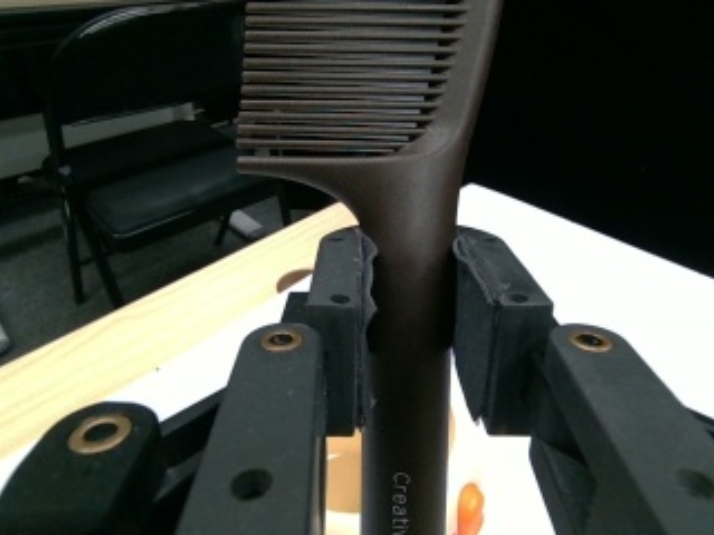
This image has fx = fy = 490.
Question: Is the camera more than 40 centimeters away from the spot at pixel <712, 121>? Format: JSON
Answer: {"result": true}

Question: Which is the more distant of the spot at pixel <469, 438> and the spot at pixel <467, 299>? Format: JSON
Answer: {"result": "spot at pixel <469, 438>"}

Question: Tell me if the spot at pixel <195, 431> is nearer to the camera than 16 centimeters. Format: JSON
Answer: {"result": true}

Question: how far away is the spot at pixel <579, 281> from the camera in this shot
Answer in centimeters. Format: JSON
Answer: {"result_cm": 42.2}

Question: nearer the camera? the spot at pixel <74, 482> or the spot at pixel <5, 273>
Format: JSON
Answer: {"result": "spot at pixel <74, 482>"}

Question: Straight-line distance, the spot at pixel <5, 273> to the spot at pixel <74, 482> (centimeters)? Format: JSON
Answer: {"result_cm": 169.6}

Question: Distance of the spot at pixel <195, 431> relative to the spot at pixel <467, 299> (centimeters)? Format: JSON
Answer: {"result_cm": 5.2}

